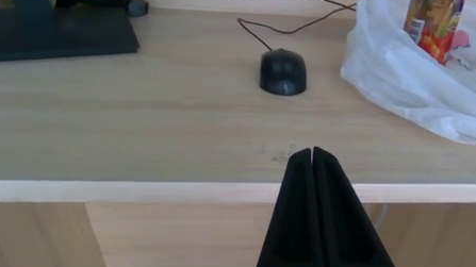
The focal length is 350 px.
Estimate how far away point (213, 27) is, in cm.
54.8
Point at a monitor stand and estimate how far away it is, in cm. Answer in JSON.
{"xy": [30, 32], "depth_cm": 43.5}
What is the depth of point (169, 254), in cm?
97.9
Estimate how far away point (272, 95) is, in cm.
37.1
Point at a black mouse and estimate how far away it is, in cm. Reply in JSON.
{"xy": [283, 66], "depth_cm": 37.5}
